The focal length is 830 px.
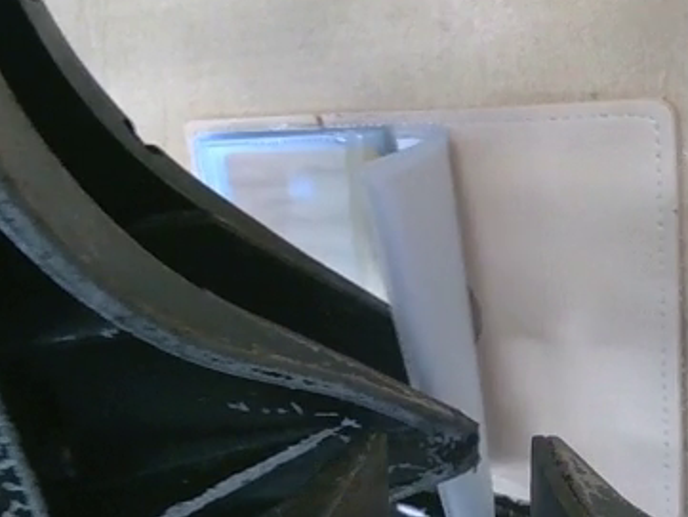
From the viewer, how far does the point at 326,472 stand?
0.118 m

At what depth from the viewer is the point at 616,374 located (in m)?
0.191

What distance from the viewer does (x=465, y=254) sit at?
0.697ft

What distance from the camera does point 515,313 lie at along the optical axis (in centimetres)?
20.7

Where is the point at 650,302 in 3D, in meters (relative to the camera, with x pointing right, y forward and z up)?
(0.070, 0.181, -0.010)

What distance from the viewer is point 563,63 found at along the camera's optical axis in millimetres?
182

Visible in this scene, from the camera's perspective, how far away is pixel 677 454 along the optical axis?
185mm

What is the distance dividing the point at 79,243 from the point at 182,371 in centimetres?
3.3

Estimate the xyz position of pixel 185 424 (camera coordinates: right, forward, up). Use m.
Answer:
(-0.025, 0.139, -0.027)

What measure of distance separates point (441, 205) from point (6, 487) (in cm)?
11.4

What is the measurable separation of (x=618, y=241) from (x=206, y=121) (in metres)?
0.140

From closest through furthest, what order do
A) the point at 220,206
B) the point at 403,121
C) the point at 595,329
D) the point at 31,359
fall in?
the point at 31,359, the point at 220,206, the point at 595,329, the point at 403,121

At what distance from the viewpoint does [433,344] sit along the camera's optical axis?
0.188m

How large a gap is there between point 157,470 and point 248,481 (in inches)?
0.61

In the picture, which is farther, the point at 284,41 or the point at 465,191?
the point at 284,41

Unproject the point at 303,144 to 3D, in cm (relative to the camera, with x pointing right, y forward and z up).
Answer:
(-1.0, 24.0, 3.2)

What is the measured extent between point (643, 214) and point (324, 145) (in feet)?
0.307

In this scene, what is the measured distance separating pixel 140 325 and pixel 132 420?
28mm

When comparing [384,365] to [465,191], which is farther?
[465,191]

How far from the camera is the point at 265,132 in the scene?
0.251 m

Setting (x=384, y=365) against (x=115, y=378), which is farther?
(x=384, y=365)

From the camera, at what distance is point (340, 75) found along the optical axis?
22.8cm

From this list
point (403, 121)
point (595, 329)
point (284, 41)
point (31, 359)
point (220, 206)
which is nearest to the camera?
point (31, 359)
